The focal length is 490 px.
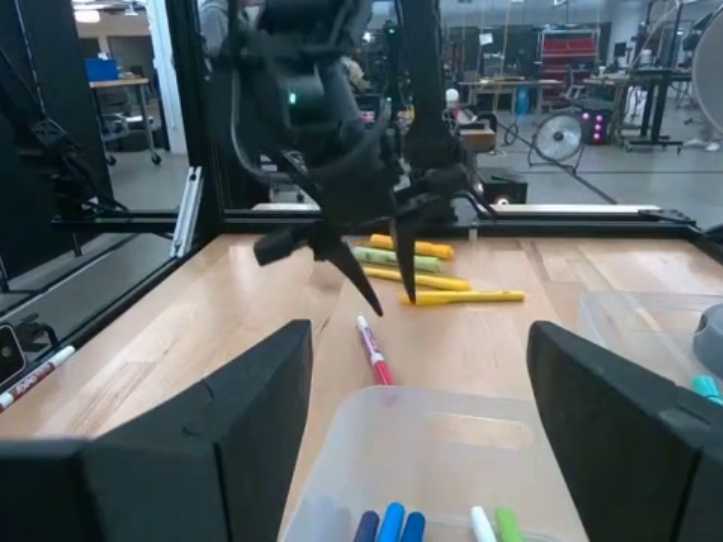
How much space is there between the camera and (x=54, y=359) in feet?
1.505

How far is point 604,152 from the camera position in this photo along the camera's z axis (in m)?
4.265

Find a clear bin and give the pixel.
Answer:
(449,414)

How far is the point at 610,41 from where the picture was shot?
386.4 centimetres

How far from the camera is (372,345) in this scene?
0.459m

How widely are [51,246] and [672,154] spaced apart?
456.8cm

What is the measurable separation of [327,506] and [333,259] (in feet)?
0.628

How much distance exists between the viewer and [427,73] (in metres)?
0.475

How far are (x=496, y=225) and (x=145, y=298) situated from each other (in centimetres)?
49.6

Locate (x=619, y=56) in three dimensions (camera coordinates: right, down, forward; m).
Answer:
(2.077, -1.724, 3.871)

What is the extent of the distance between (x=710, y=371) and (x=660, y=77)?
13.408 feet

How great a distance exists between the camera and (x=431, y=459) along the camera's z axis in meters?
0.333

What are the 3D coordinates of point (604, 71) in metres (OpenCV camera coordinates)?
(1.966, -1.612, 3.896)

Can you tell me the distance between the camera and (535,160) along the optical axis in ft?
12.308

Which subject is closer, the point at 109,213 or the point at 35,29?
the point at 109,213

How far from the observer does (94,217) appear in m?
0.884

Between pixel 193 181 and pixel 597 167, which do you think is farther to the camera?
pixel 597 167

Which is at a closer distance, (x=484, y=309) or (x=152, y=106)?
(x=484, y=309)
